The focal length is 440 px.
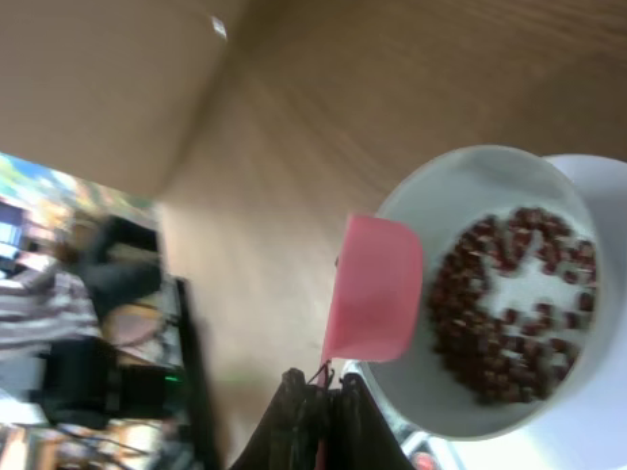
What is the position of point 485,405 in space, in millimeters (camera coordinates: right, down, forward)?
(77, 76, 192)

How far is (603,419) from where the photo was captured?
16.2cm

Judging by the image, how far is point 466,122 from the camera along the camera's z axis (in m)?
0.310

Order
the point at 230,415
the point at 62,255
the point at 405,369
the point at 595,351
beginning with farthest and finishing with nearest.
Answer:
1. the point at 62,255
2. the point at 230,415
3. the point at 405,369
4. the point at 595,351

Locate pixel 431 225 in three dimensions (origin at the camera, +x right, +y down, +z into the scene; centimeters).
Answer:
(6.2, -0.5, 23.0)

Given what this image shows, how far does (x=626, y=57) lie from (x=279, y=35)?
517 mm

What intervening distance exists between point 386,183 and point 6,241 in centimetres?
250.8

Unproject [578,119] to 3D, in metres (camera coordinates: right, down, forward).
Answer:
(0.150, -0.065, 0.241)

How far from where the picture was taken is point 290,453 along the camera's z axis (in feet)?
0.217

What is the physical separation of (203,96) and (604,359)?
0.871 meters

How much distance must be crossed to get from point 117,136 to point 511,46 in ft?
2.652

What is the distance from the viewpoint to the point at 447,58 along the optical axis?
0.343 meters

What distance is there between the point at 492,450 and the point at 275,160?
0.413 meters

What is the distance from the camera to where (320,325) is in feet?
1.270

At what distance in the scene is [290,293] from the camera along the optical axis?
1.447 ft

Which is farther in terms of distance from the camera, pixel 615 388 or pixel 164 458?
pixel 164 458

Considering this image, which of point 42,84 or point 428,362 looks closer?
point 428,362

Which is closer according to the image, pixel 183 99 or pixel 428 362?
pixel 428 362

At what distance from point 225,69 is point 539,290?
2.501 ft

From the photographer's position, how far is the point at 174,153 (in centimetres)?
95.9

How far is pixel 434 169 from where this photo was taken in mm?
205

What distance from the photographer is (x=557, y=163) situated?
0.203 meters

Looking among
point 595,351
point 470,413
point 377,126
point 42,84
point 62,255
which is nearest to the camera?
point 595,351
